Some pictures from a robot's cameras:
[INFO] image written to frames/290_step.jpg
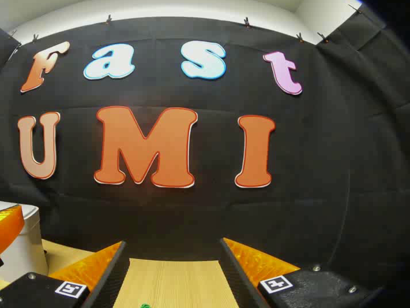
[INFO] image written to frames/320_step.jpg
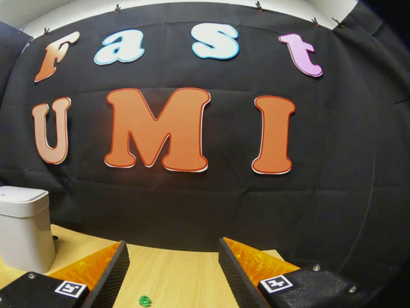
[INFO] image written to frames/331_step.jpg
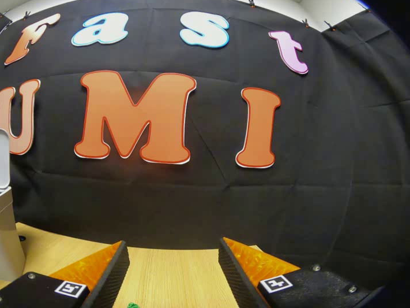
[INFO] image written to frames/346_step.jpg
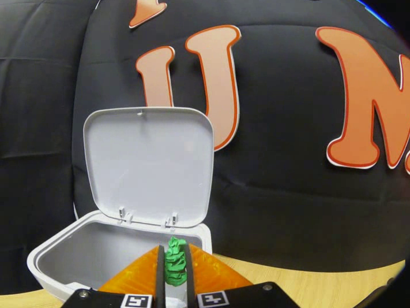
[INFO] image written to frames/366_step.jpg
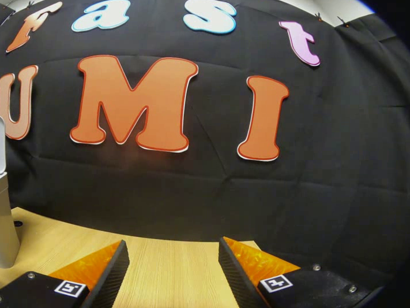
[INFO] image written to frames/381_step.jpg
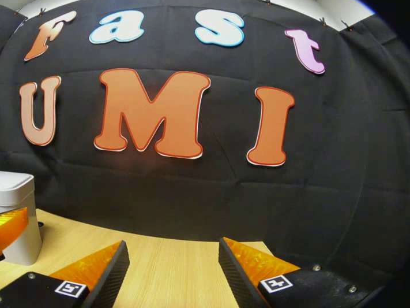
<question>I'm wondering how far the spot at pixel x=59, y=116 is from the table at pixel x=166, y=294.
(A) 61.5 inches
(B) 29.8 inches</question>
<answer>(B)</answer>
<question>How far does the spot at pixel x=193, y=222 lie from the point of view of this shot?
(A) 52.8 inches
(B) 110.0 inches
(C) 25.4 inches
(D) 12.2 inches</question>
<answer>(C)</answer>
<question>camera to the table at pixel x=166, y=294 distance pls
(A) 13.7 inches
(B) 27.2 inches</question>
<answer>(A)</answer>
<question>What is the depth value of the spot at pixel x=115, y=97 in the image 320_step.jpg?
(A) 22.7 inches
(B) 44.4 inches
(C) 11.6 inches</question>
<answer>(A)</answer>
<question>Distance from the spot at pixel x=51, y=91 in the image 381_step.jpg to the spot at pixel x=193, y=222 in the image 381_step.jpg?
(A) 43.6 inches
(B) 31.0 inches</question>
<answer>(B)</answer>
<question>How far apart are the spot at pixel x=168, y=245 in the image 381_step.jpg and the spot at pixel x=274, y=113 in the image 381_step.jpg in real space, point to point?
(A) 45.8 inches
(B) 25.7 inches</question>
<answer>(B)</answer>
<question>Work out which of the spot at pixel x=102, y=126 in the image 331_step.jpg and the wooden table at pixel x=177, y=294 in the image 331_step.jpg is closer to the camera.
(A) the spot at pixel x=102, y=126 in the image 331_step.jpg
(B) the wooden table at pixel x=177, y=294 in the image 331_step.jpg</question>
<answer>(B)</answer>
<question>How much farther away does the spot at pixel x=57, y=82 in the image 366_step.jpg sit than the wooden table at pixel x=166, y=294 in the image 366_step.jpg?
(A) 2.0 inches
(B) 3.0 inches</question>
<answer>(B)</answer>
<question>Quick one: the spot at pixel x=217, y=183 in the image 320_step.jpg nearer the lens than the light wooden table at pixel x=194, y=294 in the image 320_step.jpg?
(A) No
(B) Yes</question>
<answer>(A)</answer>
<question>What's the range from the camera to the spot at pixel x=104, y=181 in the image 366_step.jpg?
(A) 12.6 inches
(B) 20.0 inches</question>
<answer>(B)</answer>
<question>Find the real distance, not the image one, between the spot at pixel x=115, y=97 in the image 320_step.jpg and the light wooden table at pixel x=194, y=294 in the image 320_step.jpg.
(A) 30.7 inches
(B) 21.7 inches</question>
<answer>(A)</answer>
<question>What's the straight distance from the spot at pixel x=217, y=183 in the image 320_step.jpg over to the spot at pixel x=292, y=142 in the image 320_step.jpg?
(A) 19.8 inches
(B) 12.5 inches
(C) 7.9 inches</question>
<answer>(B)</answer>
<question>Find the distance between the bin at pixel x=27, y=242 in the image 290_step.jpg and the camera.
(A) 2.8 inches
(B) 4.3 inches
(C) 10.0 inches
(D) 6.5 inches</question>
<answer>(C)</answer>
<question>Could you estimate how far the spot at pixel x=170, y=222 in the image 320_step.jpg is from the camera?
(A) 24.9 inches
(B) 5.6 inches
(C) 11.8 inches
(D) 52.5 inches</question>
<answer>(A)</answer>
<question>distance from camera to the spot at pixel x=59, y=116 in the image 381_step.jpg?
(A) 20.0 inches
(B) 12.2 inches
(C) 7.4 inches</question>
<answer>(A)</answer>
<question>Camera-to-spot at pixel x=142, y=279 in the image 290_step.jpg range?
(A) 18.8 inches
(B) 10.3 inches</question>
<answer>(A)</answer>
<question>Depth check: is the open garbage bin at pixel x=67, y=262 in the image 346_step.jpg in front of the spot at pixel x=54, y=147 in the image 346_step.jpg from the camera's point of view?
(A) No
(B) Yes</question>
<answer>(B)</answer>
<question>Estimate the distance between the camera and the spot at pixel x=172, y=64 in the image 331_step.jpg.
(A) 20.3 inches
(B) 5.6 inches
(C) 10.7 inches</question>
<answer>(A)</answer>
